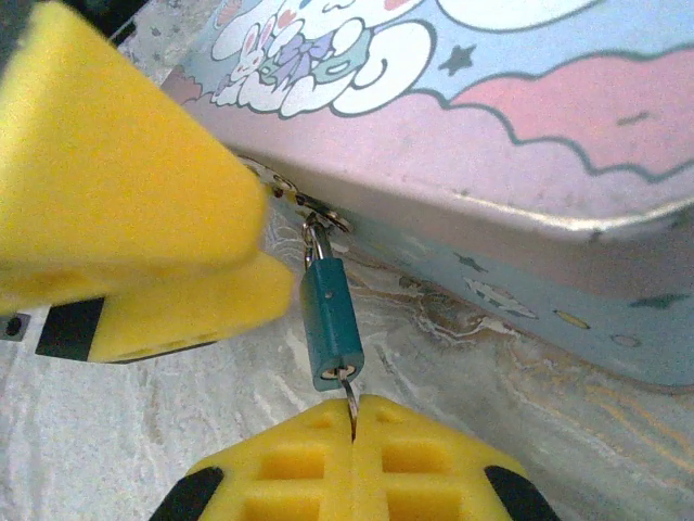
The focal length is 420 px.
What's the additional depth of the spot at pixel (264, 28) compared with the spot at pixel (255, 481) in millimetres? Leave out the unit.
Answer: 53
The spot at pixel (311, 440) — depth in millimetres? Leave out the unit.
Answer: 73
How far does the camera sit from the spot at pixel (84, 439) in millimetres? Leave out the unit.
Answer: 223
